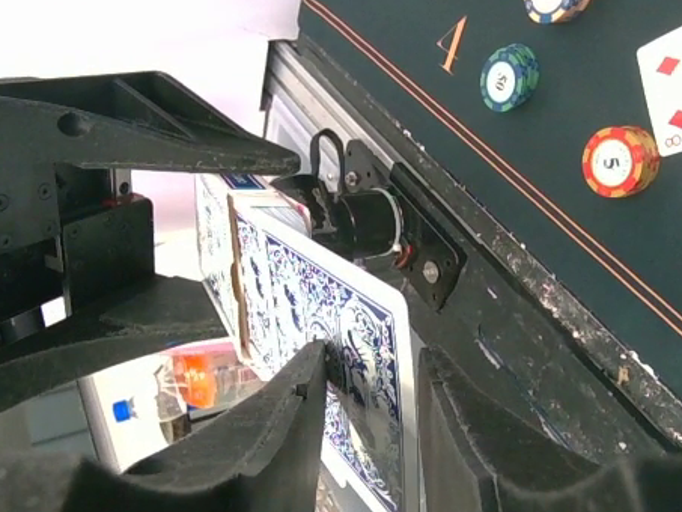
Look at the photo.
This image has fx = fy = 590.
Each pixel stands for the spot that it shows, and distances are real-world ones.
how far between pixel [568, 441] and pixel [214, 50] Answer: Approx. 22.8 inches.
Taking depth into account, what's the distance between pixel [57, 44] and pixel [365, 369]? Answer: Approx. 24.5 inches.
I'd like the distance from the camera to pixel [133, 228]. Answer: Approx. 10.2 inches.
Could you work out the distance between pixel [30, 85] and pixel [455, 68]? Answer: Approx. 13.0 inches.
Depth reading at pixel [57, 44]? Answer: Approx. 24.8 inches.
